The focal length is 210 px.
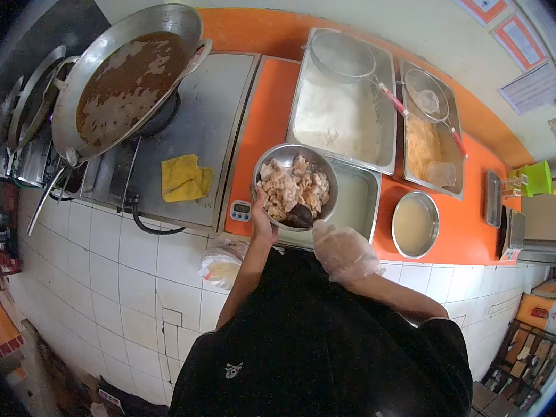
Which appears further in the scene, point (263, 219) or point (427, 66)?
point (427, 66)

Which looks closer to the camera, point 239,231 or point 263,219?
point 263,219

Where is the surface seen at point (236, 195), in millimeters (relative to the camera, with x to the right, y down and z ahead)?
(-125, -39, 642)

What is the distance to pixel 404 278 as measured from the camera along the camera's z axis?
155.7cm

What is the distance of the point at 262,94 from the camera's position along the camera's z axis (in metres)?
0.665

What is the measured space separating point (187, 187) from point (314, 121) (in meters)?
0.454

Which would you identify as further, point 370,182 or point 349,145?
point 349,145

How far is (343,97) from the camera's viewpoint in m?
0.648

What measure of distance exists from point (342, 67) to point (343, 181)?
1.403 ft

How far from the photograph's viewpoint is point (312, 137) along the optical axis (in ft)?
2.103

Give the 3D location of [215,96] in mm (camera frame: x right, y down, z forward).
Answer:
(-226, -399, 664)

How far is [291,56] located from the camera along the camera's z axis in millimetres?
660

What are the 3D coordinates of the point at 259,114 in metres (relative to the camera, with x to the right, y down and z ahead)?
(-0.061, -0.310, 0.660)

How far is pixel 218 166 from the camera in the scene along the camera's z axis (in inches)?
25.67

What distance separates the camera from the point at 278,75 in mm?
666

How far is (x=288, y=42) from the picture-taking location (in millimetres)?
664

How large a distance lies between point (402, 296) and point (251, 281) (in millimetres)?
301

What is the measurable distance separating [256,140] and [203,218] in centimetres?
29.5

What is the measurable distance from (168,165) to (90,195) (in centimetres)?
39.0

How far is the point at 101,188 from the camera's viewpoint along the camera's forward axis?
574 mm

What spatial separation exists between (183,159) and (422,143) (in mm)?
902
